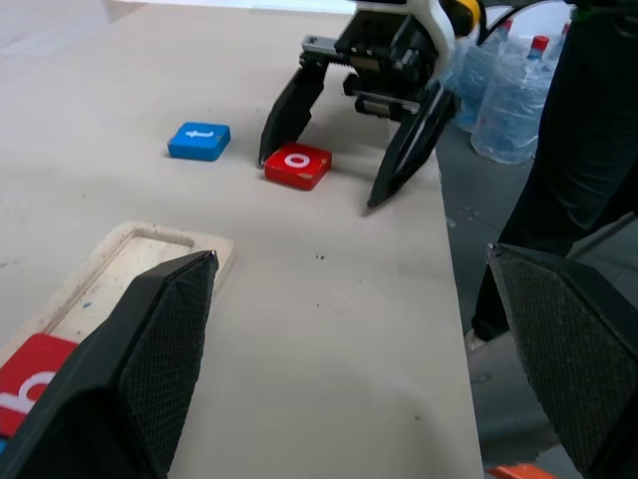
The red block at column 297, row 165 stays where it is. Does the pale wooden tray at column 136, row 246 need to be moved left or right to reach it?
=> right
In the robot's view, is the blue block at column 195, row 140 narrower than 2.4 centimetres? Write 1 for yes and 0 for no.
=> 0
Getting the blue block at column 195, row 140 to the red block at column 297, row 165 means moving it which way on screen, right or left?
=> right
Is the red block at column 297, row 165 broader than 2 centimetres? Write 1 for yes and 0 for no.
=> 1
As the frame is displayed, does the red block at column 297, row 165 sit down or up from the pale wooden tray at column 136, row 246?
=> up
